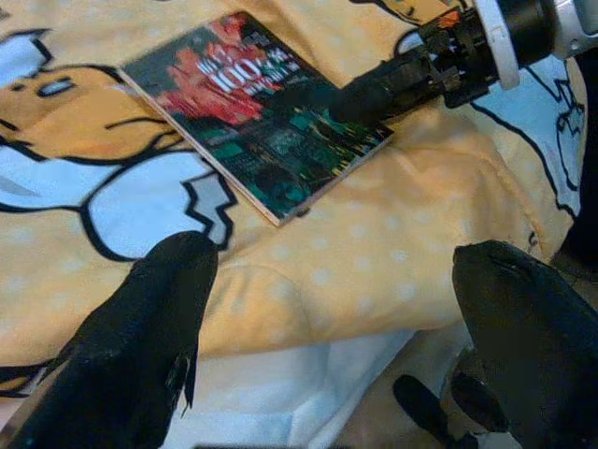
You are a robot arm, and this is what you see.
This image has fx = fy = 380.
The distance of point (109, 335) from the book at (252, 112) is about 0.267 m.
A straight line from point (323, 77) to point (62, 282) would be 0.253 m long.
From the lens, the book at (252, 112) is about 0.305 m away.
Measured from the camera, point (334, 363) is 0.265 m away.
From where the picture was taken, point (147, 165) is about 0.273 m away.
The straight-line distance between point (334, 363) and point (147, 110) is 0.243 m.
